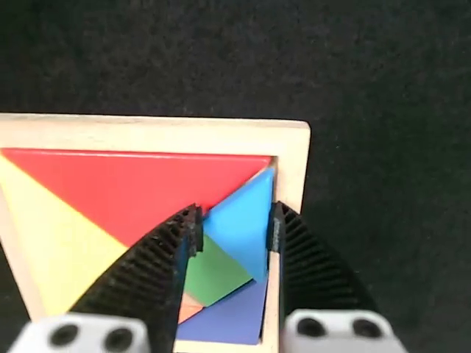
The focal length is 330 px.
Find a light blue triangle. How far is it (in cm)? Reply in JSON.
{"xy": [236, 223], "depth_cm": 12.4}
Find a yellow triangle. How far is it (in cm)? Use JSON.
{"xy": [68, 251], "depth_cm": 14.1}
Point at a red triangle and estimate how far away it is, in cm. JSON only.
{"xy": [126, 191], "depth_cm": 12.7}
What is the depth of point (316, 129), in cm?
12.3
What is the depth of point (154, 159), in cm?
12.1
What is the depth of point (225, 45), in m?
0.109
